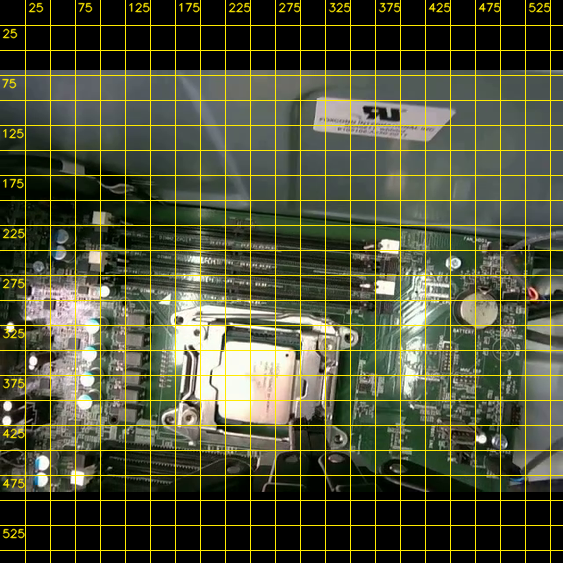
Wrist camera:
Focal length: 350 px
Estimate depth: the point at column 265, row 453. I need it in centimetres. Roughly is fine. approx. 19 cm
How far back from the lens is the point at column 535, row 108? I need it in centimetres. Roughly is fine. approx. 7 cm
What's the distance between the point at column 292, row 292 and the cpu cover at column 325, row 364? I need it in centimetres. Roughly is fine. approx. 4 cm
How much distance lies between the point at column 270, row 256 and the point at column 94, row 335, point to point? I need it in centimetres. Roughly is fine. approx. 11 cm
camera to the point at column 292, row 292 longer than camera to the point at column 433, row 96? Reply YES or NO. YES
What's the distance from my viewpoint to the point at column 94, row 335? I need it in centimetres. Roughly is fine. approx. 19 cm
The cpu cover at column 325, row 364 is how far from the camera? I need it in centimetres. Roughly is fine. approx. 19 cm
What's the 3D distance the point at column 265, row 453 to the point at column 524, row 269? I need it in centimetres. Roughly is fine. approx. 17 cm
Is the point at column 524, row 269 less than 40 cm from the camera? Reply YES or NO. YES
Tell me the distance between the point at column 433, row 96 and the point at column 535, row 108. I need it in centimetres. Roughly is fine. approx. 2 cm
